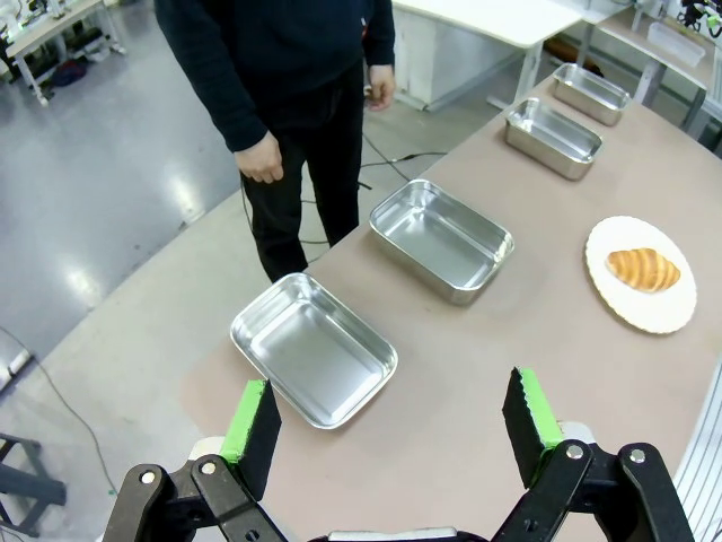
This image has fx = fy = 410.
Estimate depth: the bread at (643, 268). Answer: Roughly 52.6 cm
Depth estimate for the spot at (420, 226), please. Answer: Roughly 62.1 cm
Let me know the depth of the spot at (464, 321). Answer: Roughly 53.4 cm
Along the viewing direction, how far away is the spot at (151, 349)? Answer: Roughly 150.3 cm
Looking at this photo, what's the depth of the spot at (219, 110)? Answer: Roughly 67.4 cm
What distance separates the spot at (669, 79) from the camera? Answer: Roughly 262.1 cm
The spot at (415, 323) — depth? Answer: Roughly 53.5 cm
